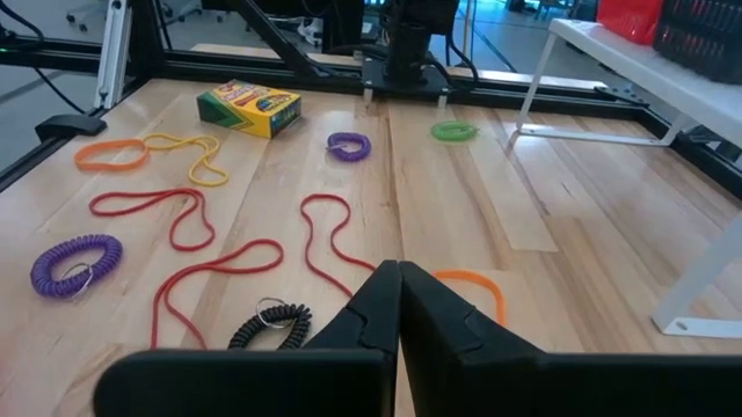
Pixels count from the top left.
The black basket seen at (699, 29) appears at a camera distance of 27.9 centimeters.
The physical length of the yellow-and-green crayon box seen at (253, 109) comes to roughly 11.1 centimeters.
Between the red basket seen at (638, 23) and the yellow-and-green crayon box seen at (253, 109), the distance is 38.7 centimeters.
